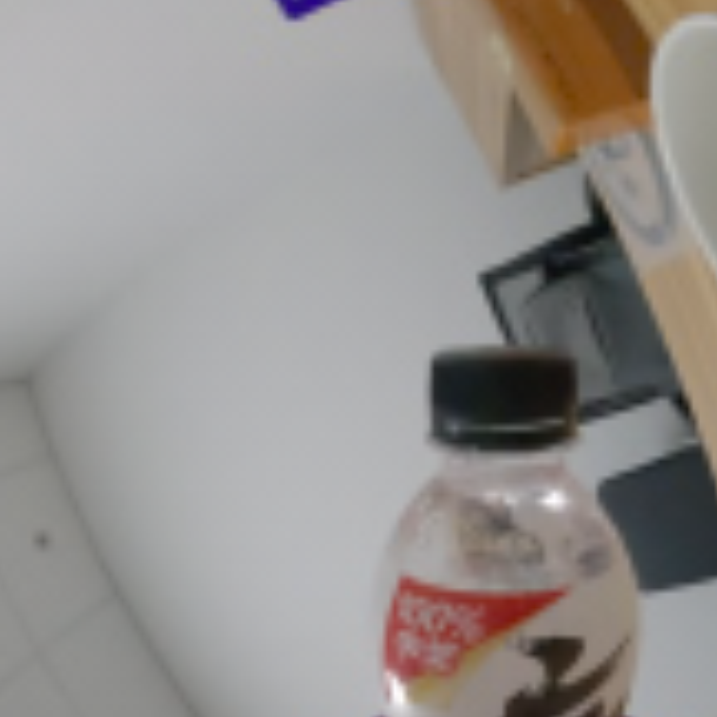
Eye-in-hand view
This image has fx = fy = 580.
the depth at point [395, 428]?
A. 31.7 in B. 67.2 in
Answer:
B
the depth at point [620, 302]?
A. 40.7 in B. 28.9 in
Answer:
A
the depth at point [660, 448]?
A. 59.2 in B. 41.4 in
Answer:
A
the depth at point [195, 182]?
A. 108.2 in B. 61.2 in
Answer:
B
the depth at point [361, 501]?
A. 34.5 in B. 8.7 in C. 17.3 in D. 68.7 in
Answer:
D
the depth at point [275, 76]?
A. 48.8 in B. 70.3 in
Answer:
A
